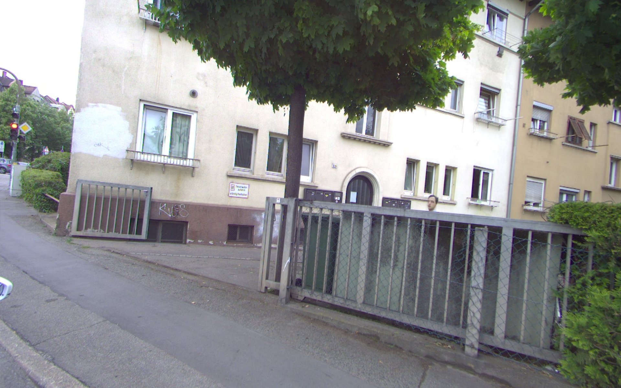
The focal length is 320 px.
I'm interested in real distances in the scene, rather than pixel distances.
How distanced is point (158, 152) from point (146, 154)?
303mm

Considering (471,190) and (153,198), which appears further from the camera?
(471,190)

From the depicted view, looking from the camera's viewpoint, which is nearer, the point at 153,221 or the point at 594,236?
the point at 594,236

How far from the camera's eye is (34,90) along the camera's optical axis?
78899 millimetres

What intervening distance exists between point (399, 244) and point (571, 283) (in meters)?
1.44

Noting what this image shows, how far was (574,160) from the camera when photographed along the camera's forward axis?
544 inches

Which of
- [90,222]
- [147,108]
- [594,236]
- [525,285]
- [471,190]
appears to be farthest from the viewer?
[471,190]

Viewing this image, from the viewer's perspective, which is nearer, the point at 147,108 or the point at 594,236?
the point at 594,236

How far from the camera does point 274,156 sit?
8920 mm

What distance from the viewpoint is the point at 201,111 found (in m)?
7.57

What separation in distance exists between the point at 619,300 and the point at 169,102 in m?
7.94

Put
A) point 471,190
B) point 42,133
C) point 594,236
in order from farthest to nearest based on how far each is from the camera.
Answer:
point 42,133
point 471,190
point 594,236

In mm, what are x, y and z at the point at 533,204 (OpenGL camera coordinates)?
(9086, -85, -13082)

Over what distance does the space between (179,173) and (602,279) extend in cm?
737

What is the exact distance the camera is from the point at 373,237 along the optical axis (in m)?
3.54

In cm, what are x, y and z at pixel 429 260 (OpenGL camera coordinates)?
(120, -57, -326)

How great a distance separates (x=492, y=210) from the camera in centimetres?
1202

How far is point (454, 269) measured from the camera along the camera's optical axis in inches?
122

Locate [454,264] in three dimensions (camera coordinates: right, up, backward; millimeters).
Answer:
(1388, -583, -3100)

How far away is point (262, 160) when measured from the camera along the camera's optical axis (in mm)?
8234

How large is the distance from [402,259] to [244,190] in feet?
17.8

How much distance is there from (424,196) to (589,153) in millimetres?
9385

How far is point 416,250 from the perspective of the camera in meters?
3.32
